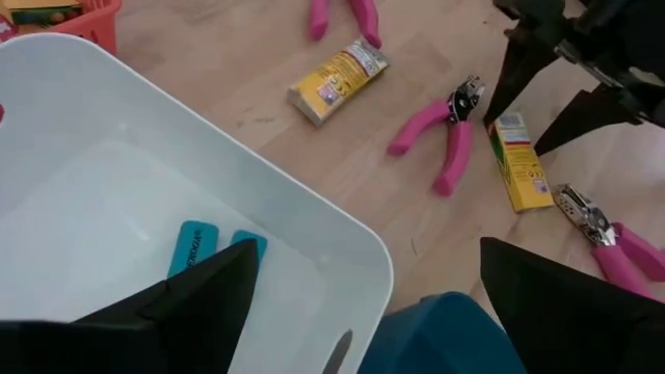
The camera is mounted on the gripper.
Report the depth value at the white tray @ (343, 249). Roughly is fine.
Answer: 19 centimetres
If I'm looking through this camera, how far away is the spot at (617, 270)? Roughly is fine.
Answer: 29 centimetres
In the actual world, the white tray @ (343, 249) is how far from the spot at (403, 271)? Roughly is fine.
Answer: 8 centimetres
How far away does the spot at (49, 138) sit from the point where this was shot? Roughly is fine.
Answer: 19 centimetres
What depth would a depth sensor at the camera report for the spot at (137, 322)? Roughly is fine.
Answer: 6 centimetres
